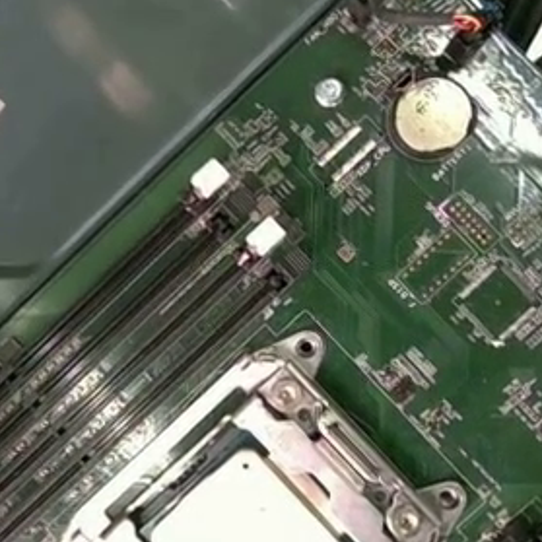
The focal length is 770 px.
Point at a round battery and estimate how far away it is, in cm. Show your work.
Pixel: (430, 113)
Endpoints: (393, 116), (473, 116)
Apparent size = 473 − 393 = 80 px
Physical size ≈ 2.1 cm
Depth = focal length × physical size / apparent size = 770 × 2.1 / 80 = 20.2 cm
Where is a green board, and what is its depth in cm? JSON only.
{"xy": [517, 294], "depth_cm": 20.5}
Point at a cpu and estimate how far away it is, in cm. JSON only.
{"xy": [237, 529], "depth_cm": 20.6}
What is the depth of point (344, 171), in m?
0.209
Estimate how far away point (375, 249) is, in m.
0.209
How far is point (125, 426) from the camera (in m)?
0.215
